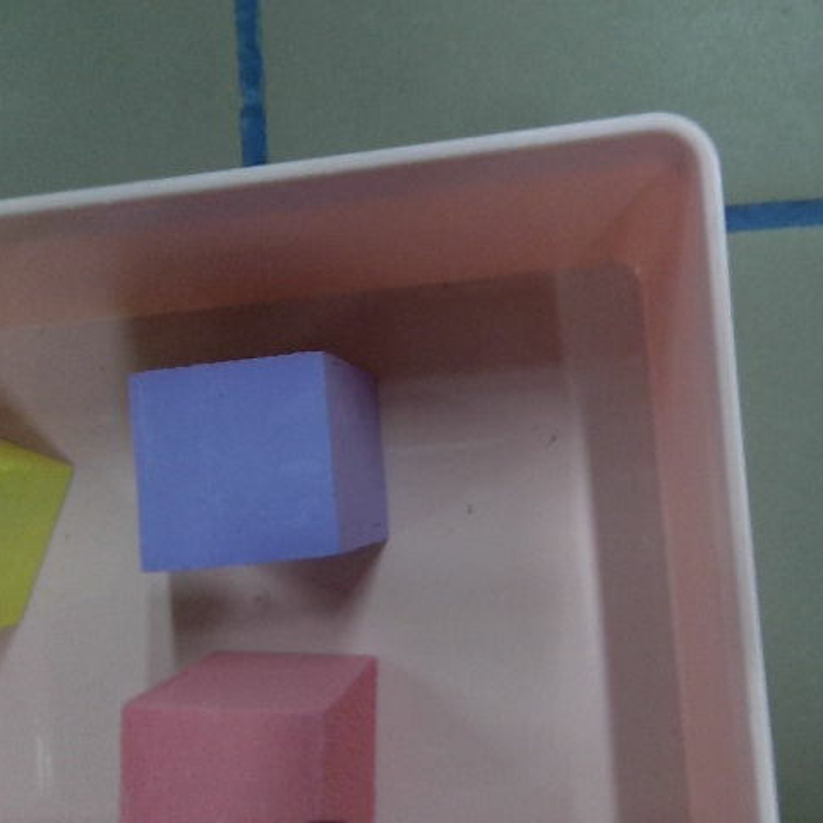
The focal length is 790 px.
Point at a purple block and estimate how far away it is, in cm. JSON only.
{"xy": [261, 470], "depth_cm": 23.6}
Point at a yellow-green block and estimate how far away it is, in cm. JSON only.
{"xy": [16, 484], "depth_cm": 27.6}
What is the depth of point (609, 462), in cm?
28.7
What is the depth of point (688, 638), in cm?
26.6
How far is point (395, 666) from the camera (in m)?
0.29
